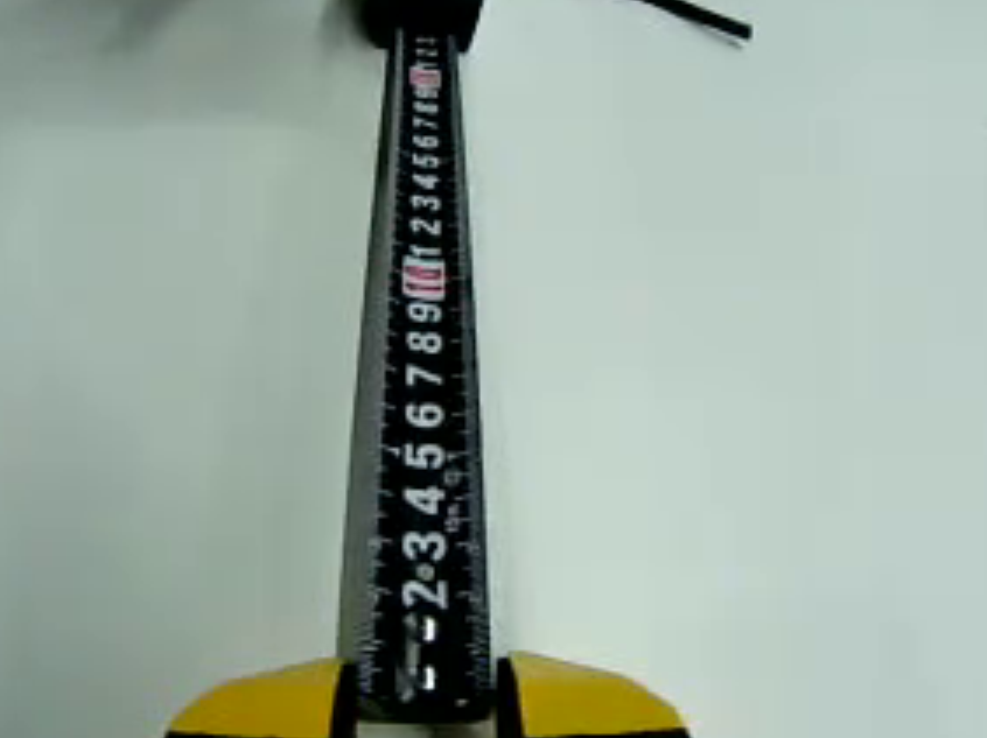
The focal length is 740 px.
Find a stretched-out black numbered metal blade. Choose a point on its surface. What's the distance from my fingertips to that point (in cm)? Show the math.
Where the fingertips would meet: at (466, 651), depth ≈ 12.5 cm
Stretched-out black numbered metal blade: at (418, 634), depth ≈ 12.1 cm
Forward = object depth − fingertip depth = 12.1 − 12.5 = -0.4 cm
Right of the fingertips ≈ -0.9 cm
Down from the fingertips ≈ -0.6 cm
Total distance = √(forward² + right² + down²) = √((-0.4)² + (-0.9)² + (-0.6)²) = 1.2 cm
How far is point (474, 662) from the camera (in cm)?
11.9
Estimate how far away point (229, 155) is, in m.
0.232
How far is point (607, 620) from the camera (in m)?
0.141
